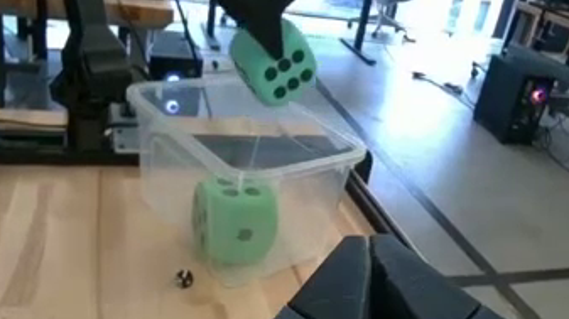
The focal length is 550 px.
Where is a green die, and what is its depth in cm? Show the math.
Position in the image: (279, 76)
Edges: (241, 77), (308, 44)
Apparent span = √((308 - 241)² + (77 - 44)²) = 75 px
Physical span ≈ 8.8 cm
Distance = focal length · physical span / apparent span = 550 · 8.8 / 75 = 64.5 cm
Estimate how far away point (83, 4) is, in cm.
68.4
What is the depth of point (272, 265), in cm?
61.8
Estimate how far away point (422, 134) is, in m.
3.41
